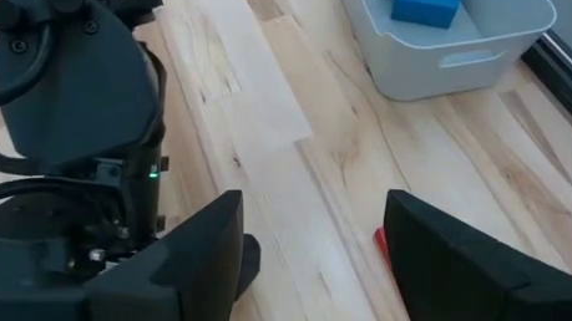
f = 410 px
| depth at the surface at (441, 258) (metres) | 0.08 |
| sensor-to-surface at (120, 215) distance (metres) | 0.20 |
| the surface at (425, 1) z distance from camera (metres) | 0.39 |
| camera range to the surface at (256, 42) (metres) | 0.41 |
| depth of the surface at (293, 302) (metres) | 0.30 |
| the surface at (20, 75) z distance from camera (metres) | 0.15 |
| the surface at (127, 127) depth (metres) | 0.17 |
